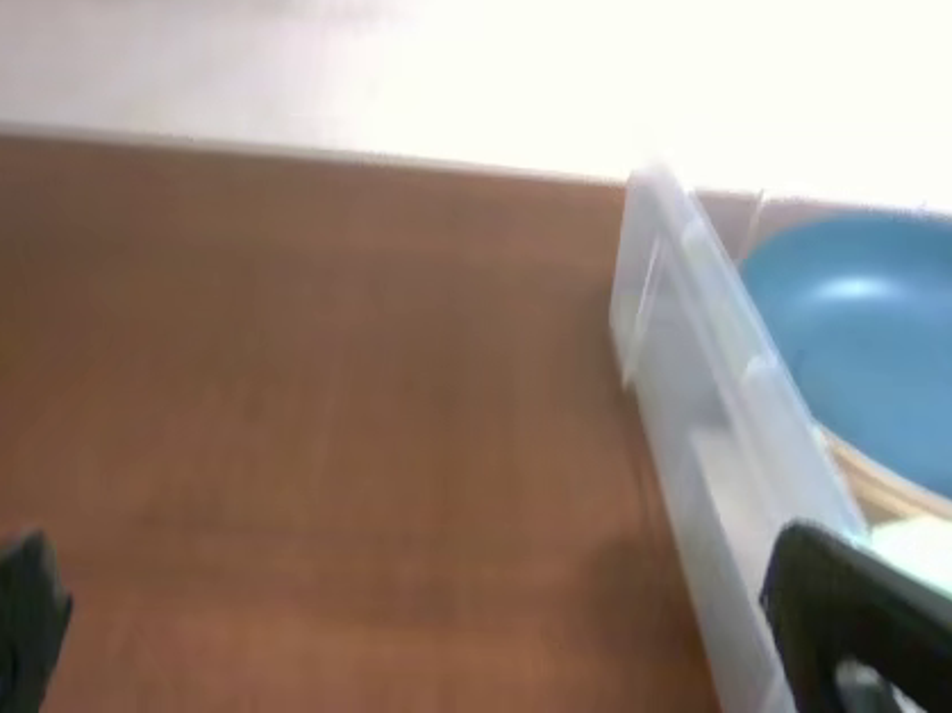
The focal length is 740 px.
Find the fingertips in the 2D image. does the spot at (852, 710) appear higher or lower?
lower
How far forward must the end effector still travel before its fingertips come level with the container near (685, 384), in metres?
0.218 m
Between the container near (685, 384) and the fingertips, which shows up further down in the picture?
the fingertips
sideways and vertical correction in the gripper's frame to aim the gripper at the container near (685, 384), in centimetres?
12.1 cm to the right, 10.9 cm down
